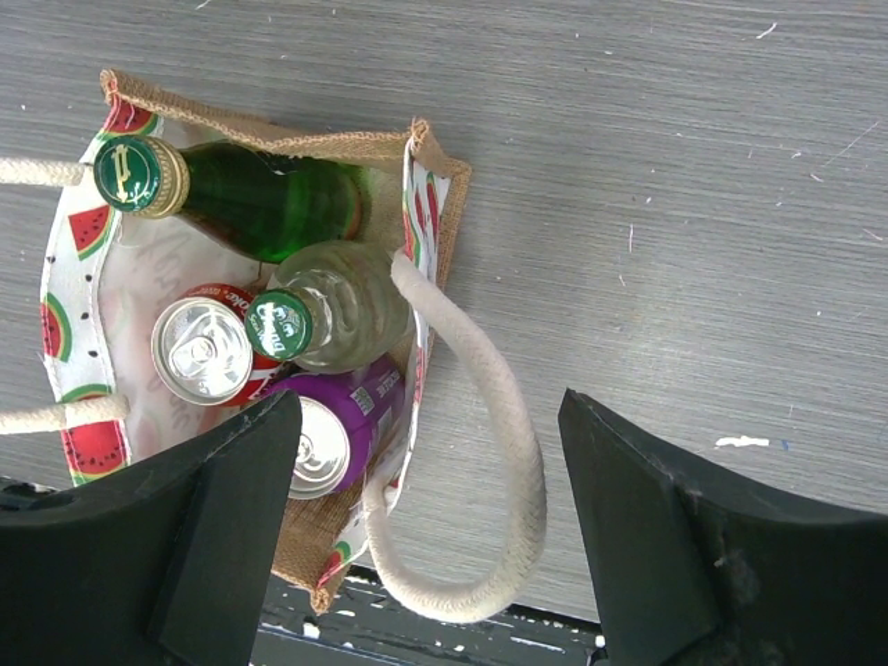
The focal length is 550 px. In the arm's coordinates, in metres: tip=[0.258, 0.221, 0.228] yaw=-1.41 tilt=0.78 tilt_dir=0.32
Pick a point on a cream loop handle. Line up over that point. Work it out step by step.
Cream loop handle: pixel (446, 602)
Going straight down, the gripper lands at: (482, 331)
Error right in the picture ≈ 0.005 m (as if seen from straight overhead; perspective puts the point's pixel left of the landing spot)
Error up in the picture ≈ -0.057 m
Picture right, in the arm's axes = (cos(yaw), sin(yaw)) = (cos(-1.41), sin(-1.41)) = (0.160, -0.987)
Picture up, in the arm's axes = (-sin(yaw), cos(yaw)) = (0.987, 0.160)
Move = error right × picture right + error up × picture up = 0.005 × (0.160, -0.987) + (-0.057) × (0.987, 0.160) = (-0.055, -0.014) m
Goal = tip + move = (0.258, 0.221) + (-0.055, -0.014) = (0.203, 0.207) m
Length of the move = √((-0.055)² + (-0.014)²) = 0.057 m
Lined up already (within 0.02 m)? 0.057 ≥ 0.02, so no
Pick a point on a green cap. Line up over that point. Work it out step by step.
Green cap: pixel (279, 318)
Going straight down, the gripper lands at: (482, 331)
Error right in the picture ≈ -0.063 m
Error up in the picture ≈ 0.020 m
Picture right, in the arm's axes = (cos(yaw), sin(yaw)) = (cos(-1.41), sin(-1.41)) = (0.160, -0.987)
Picture up, in the arm's axes = (-sin(yaw), cos(yaw)) = (0.987, 0.160)
Move = error right × picture right + error up × picture up = -0.063 × (0.160, -0.987) + 0.020 × (0.987, 0.160) = (0.010, 0.065) m
Goal = tip + move = (0.258, 0.221) + (0.010, 0.065) = (0.268, 0.286) m
Length of the move = √(0.010² + 0.065²) = 0.066 m
Lined up already (within 0.02 m)? 0.066 ≥ 0.02, so no
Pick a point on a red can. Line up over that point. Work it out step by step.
Red can: pixel (208, 364)
Going straight down, the gripper lands at: (482, 331)
Error right in the picture ≈ -0.125 m
Error up in the picture ≈ -0.007 m
Picture right, in the arm's axes = (cos(yaw), sin(yaw)) = (cos(-1.41), sin(-1.41)) = (0.160, -0.987)
Picture up, in the arm's axes = (-sin(yaw), cos(yaw)) = (0.987, 0.160)
Move = error right × picture right + error up × picture up = -0.125 × (0.160, -0.987) + (-0.007) × (0.987, 0.160) = (-0.027, 0.122) m
Goal = tip + move = (0.258, 0.221) + (-0.027, 0.122) = (0.231, 0.343) m
Length of the move = √((-0.027)² + 0.122²) = 0.125 m
Lined up already (within 0.02 m)? 0.125 ≥ 0.02, so no
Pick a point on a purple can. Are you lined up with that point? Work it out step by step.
Purple can: pixel (350, 410)
Going straight down, the gripper lands at: (482, 331)
Error right in the picture ≈ -0.058 m
Error up in the picture ≈ -0.030 m
Picture right, in the arm's axes = (cos(yaw), sin(yaw)) = (cos(-1.41), sin(-1.41)) = (0.160, -0.987)
Picture up, in the arm's axes = (-sin(yaw), cos(yaw)) = (0.987, 0.160)
Move = error right × picture right + error up × picture up = -0.058 × (0.160, -0.987) + (-0.030) × (0.987, 0.160) = (-0.039, 0.052) m
Goal = tip + move = (0.258, 0.221) + (-0.039, 0.052) = (0.219, 0.273) m
Length of the move = √((-0.039)² + 0.052²) = 0.065 m
Lined up (within 0.02 m)? 0.065 ≥ 0.02, so no
